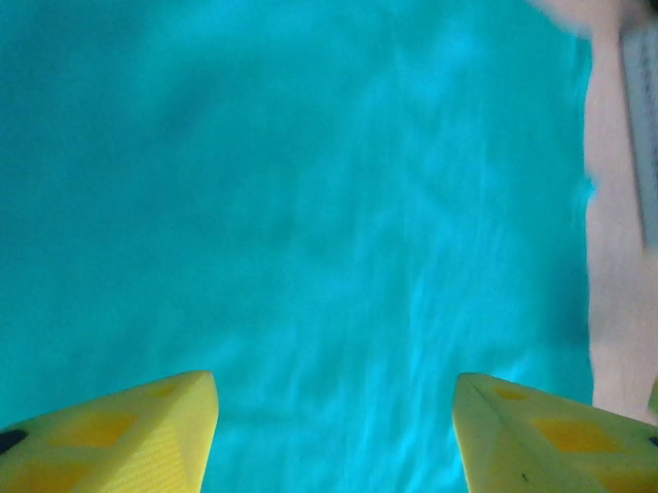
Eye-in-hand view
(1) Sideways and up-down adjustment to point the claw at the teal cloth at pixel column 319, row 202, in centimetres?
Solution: left 0.8, then up 0.2
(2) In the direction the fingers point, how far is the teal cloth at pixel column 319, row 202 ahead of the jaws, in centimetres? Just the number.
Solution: 11.8
